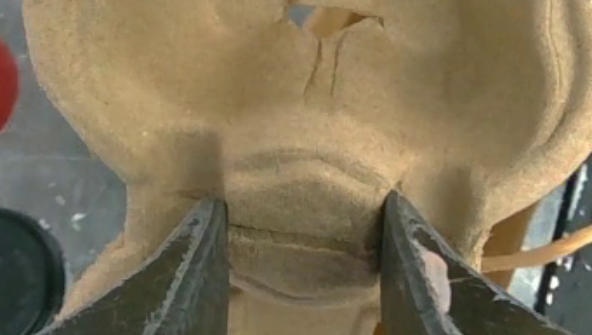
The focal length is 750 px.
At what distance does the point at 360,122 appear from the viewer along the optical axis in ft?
0.483

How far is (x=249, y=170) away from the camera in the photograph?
0.141m

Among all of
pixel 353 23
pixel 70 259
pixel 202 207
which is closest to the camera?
pixel 202 207

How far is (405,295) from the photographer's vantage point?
95 mm

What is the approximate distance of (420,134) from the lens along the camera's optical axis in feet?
0.480

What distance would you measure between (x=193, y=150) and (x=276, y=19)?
3.8cm

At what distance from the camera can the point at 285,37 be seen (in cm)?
16.1

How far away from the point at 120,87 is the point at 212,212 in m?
0.030

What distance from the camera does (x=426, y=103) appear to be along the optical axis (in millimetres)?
150

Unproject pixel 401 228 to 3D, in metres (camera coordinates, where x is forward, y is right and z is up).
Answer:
(0.121, 0.017, -0.010)

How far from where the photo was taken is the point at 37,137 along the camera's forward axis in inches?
21.63

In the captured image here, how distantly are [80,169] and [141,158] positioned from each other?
0.425 m

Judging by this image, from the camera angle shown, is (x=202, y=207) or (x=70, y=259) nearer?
(x=202, y=207)

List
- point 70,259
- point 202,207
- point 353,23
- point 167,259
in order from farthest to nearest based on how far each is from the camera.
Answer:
point 70,259 > point 353,23 > point 202,207 > point 167,259

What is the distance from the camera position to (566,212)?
56.8 cm

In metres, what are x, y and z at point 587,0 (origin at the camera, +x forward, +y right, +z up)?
(0.119, 0.047, 0.027)

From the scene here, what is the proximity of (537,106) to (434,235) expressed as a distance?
32 millimetres

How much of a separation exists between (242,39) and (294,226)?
0.144 feet

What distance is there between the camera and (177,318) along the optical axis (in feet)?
0.295

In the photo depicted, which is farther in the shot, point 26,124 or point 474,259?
point 26,124

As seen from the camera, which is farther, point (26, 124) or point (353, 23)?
point (26, 124)

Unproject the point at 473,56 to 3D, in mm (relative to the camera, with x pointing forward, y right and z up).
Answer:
(147, 35, 22)

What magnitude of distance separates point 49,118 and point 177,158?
0.439 metres
